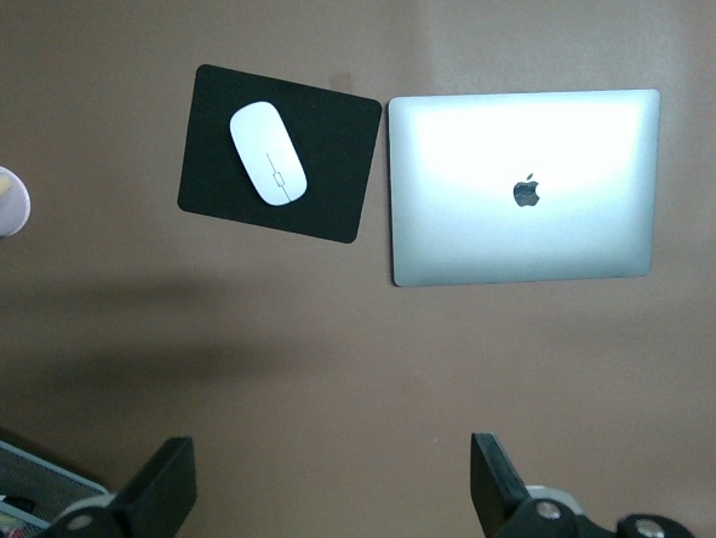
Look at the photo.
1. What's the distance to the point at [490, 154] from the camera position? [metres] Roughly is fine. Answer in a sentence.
Seen from the camera, the point at [490, 154] lies at a depth of 0.52 m.
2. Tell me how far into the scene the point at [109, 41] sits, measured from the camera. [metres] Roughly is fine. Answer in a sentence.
The distance between the lens and the point at [109, 41] is 0.50 m.
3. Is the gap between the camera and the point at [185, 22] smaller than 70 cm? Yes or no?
Yes.
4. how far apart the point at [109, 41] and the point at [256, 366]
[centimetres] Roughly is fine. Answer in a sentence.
Between the point at [109, 41] and the point at [256, 366], the distance is 39 cm.
